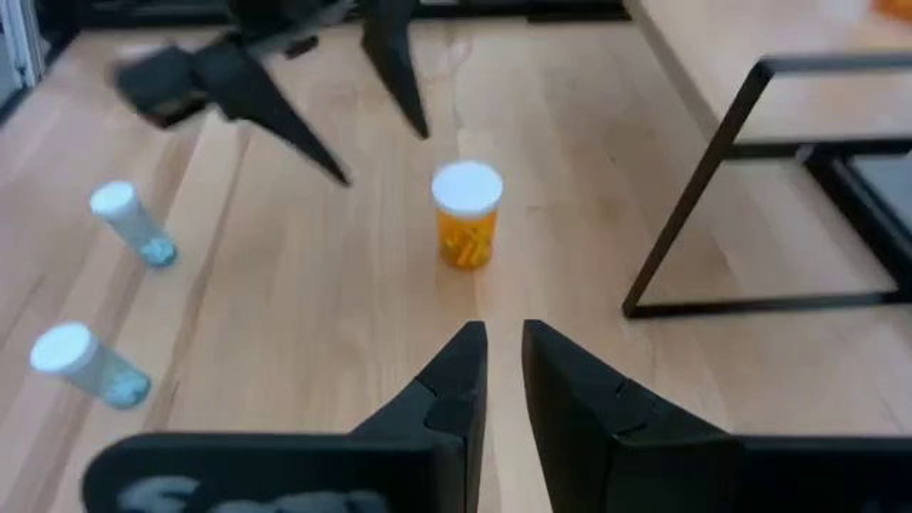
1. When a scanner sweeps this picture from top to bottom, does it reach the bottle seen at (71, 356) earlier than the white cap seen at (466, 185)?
no
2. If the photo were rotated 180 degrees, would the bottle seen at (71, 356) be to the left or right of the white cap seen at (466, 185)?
right
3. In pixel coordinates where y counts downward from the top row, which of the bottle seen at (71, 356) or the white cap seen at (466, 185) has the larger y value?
the bottle
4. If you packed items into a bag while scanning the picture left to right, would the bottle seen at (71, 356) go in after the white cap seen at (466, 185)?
no
